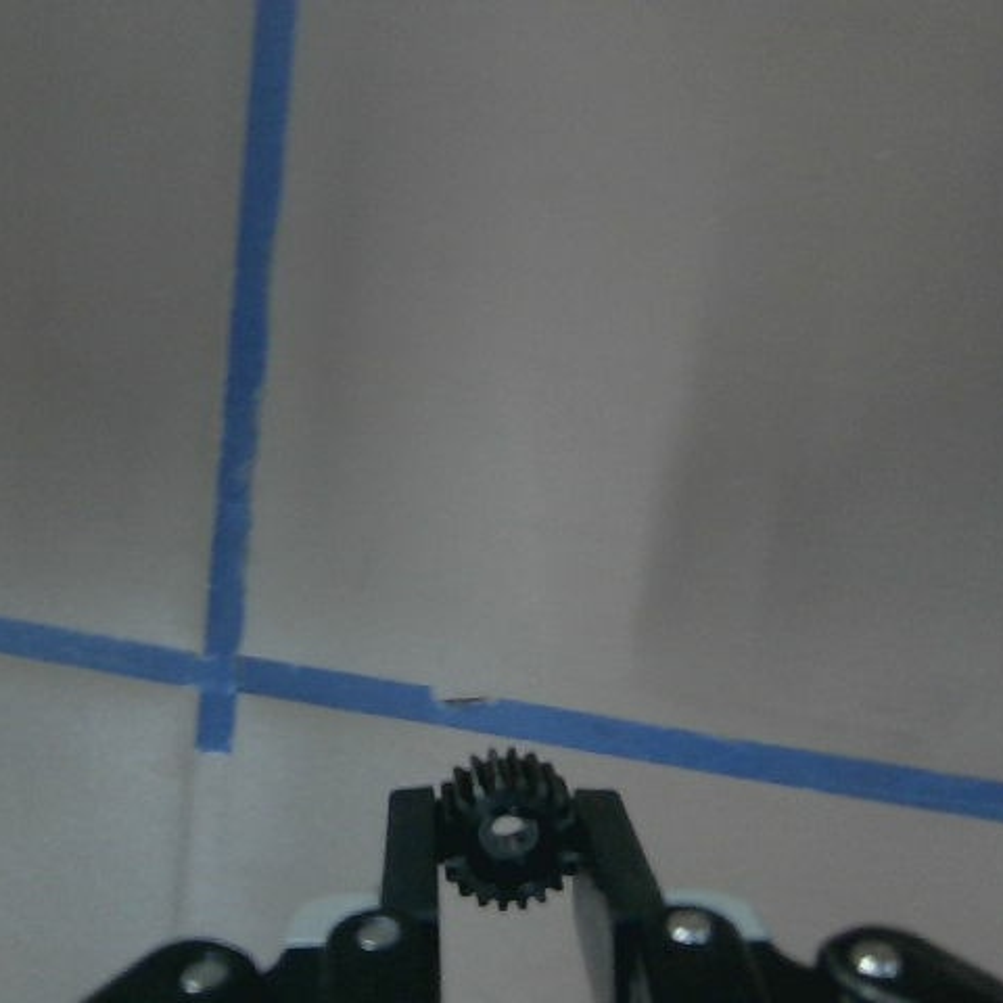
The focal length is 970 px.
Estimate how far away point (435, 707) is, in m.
0.244
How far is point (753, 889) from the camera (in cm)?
24.0
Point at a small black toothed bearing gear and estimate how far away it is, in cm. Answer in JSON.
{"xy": [504, 809], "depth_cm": 14.5}
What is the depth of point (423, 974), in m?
0.106
